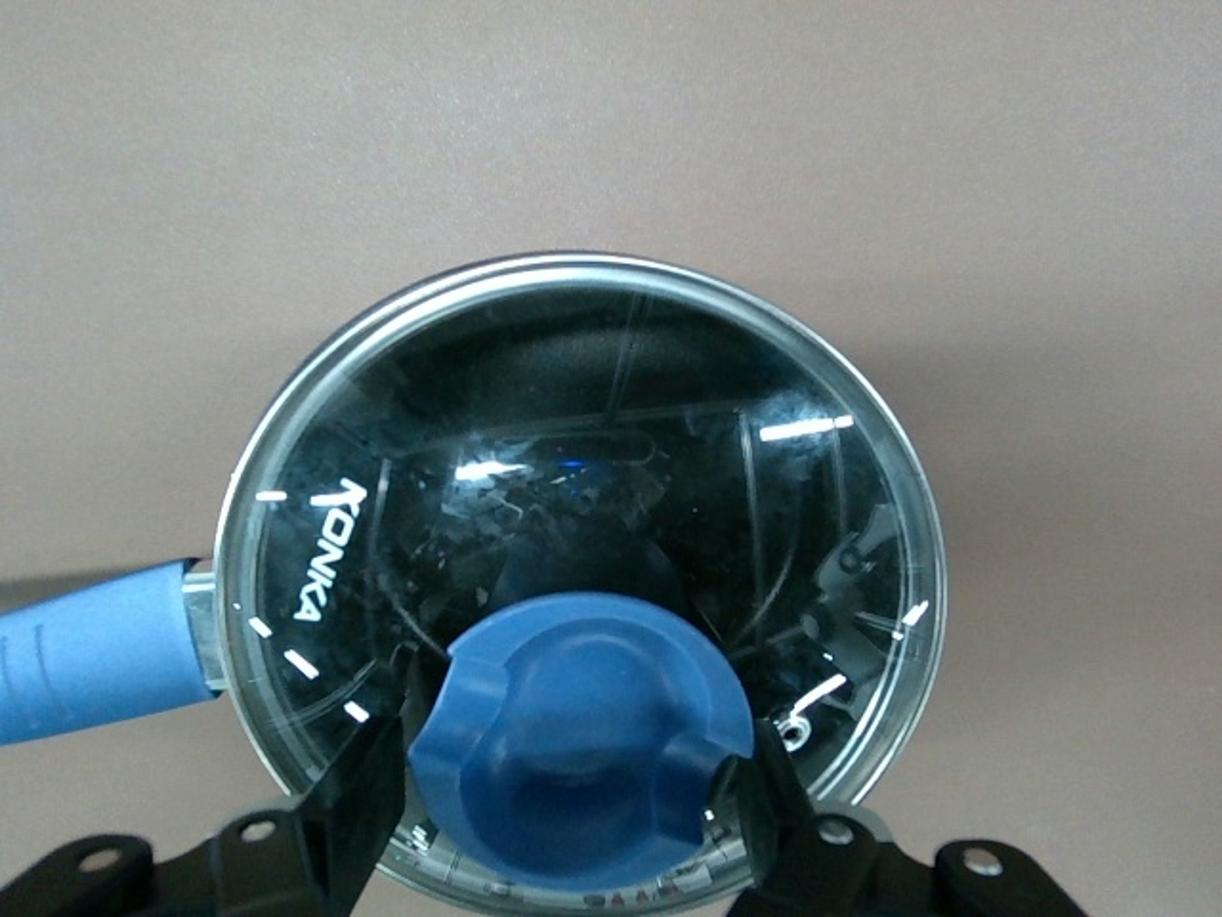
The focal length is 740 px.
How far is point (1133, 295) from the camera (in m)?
0.25
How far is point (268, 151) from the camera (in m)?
0.23
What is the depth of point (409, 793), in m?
0.17
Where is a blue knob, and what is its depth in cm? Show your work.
Location: (575, 734)
Edges: (441, 686), (708, 792)
Size in the image = sqrt((708 - 441)^2 + (792 - 686)^2) = 287 px
True size ≈ 5.2 cm
Distance from the camera = focal length * true size / size in the image = 740 * 5.2 / 287 = 13.4 cm
